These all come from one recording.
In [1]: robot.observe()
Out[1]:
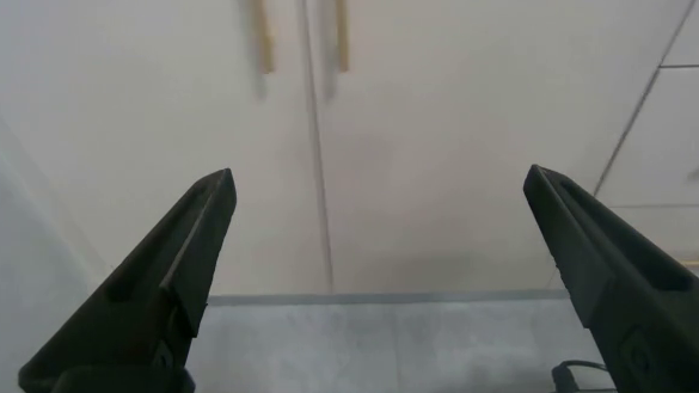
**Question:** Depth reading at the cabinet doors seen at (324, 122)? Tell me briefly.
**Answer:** It's 45.6 cm away.

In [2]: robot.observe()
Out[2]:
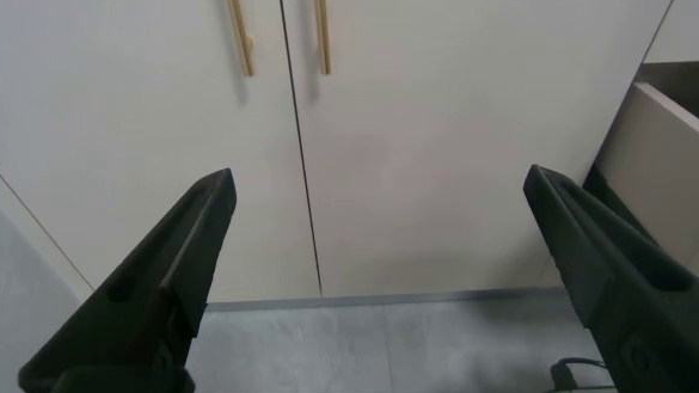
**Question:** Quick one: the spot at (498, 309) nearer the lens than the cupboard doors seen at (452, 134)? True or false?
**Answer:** false

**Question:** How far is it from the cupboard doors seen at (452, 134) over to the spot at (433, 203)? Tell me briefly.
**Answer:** Best guess: 11.2 cm.

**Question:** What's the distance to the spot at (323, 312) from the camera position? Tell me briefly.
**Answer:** That's 77.7 cm.

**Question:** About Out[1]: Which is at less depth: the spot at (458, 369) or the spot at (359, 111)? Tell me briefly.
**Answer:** Going with the spot at (359, 111).

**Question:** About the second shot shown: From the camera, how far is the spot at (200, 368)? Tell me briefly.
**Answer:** Somewhere near 71.5 cm.

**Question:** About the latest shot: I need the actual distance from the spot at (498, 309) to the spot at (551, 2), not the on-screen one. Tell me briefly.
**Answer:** 58.3 cm

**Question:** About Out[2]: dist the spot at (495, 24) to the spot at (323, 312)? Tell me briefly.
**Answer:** About 59.6 cm apart.

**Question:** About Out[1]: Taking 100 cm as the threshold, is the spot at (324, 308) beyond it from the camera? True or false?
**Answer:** false

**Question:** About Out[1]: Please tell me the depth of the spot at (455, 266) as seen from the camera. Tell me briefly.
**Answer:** It's roughly 64.0 cm from the lens.

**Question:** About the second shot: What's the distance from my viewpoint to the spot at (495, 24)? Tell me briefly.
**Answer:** 37.8 cm from the camera.

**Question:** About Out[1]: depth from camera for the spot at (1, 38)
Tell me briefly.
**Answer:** The depth is 40.4 cm.

